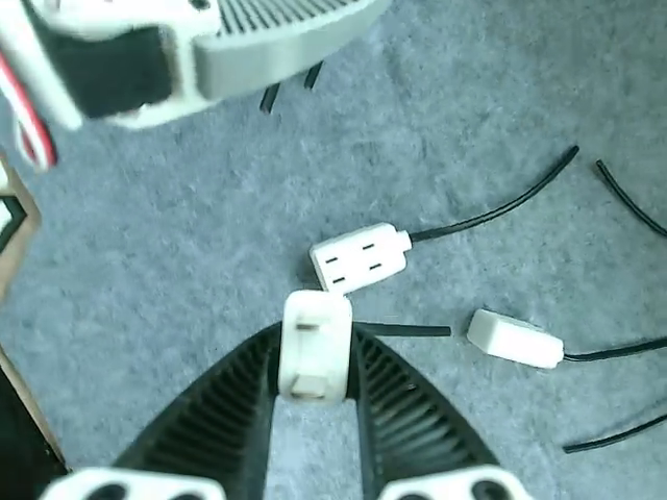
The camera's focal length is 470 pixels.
Length of the two-outlet socket (longest side)?
It comes to about 0.059 metres.
The two-outlet socket — how wide is it in reality?
About 0.030 metres, judging by the image.
Could you estimate how far the two-outlet socket is from the camera?
Estimated at 0.255 metres.
depth from camera for the white plug
Roughly 0.118 metres.
